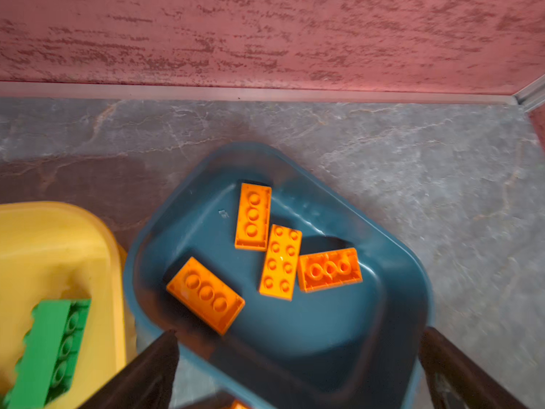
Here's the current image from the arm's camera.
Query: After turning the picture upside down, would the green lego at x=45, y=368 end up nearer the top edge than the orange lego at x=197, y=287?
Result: Yes
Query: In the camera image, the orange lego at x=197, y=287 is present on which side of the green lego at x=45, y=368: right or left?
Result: Right
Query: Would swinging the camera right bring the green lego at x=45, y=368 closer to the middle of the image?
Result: No
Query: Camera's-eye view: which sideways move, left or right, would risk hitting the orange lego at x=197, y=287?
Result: Left
